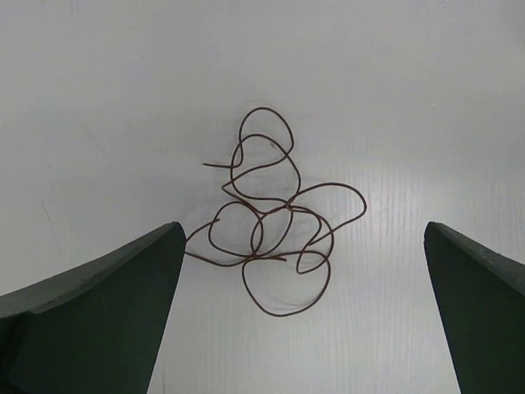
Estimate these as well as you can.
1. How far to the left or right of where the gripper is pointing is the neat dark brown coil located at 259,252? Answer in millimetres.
For the neat dark brown coil located at 259,252: 37 mm to the left.
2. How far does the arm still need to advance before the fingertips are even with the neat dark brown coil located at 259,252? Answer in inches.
3.3 in forward.
